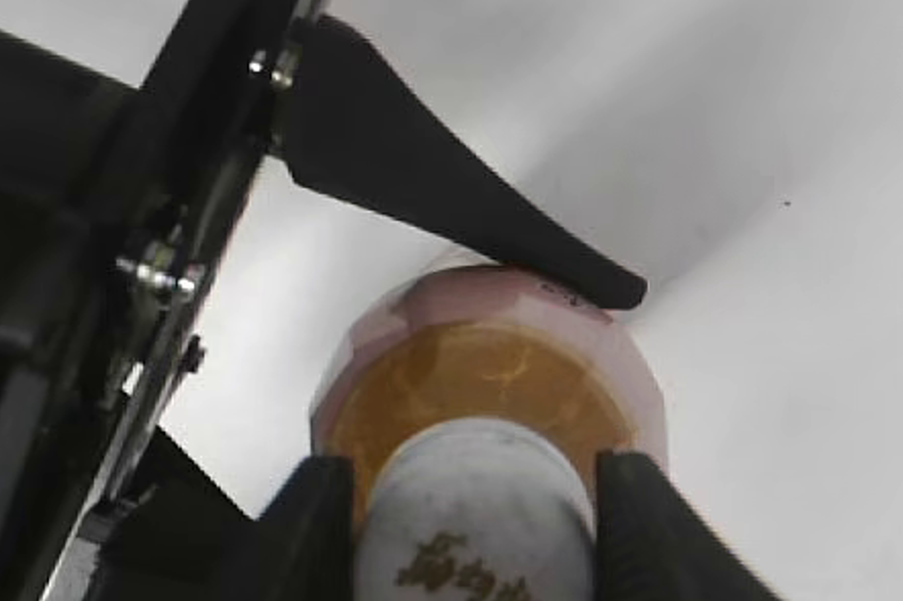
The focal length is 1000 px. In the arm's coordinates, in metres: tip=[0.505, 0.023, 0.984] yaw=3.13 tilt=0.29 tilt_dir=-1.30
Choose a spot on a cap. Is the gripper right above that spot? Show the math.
Cap: pixel (472, 559)
Going straight down, the gripper lands at: (477, 530)
Offset right in the image ≈ 0.000 m
Offset up in the image ≈ 0.000 m
Image right, in the arm's axes = (cos(yaw), sin(yaw)) = (cos(3.13), sin(3.13)) = (-1.000, 0.012)
Image up, in the arm's axes = (-sin(yaw), cos(yaw)) = (-0.012, -1.000)
Move = offset right * image right + offset up * image up = 0.000 * (-1.000, 0.012) + 0.000 * (-0.012, -1.000) = (0.000, 0.000) m
Goal = tip + move = (0.505, 0.023) + (0.000, 0.000) = (0.505, 0.023) m
Distance to move = sqrt(0.000^2 + 0.000^2) = 0.000 m
Lined up (within 0.02 m)? 0.000 < 0.02, so yes
